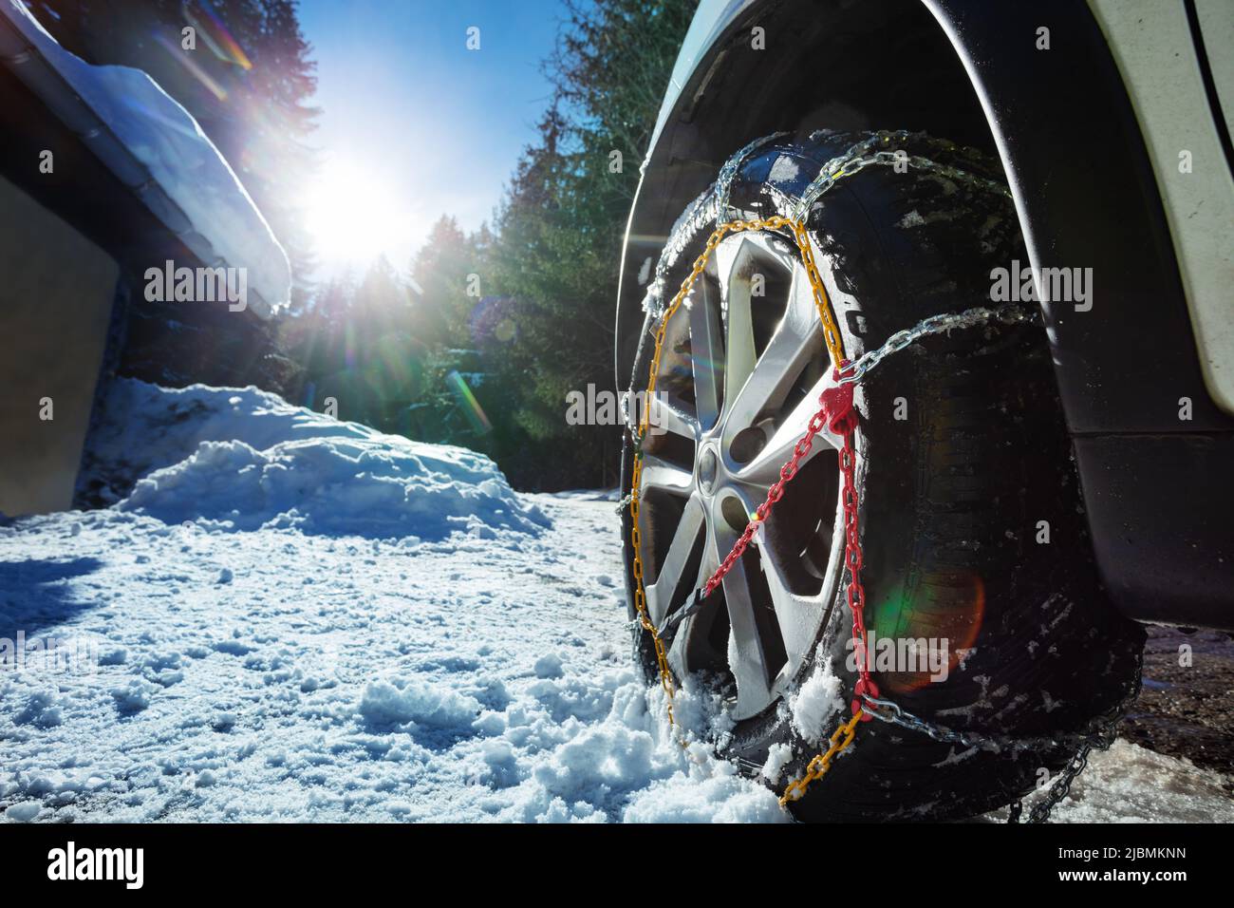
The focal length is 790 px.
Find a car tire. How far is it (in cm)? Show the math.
Location: (920, 497)
Edges: (875, 136), (963, 813)
Apparent size = sqrt((963 - 875)^2 + (813 - 136)^2) = 683 px
True size ≈ 56.2 cm
Depth = focal length * true size / apparent size = 790 * 56.2 / 683 = 65.0 cm
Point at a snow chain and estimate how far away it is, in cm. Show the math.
Location: (838, 425)
Edges: (759, 143), (1011, 821)
Apparent size = sqrt((1011 - 759)^2 + (821 - 143)^2) = 723 px
True size ≈ 63.7 cm
Depth = focal length * true size / apparent size = 790 * 63.7 / 723 = 69.6 cm
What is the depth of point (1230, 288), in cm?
50.8
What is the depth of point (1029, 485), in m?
0.630
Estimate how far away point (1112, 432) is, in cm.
56.4
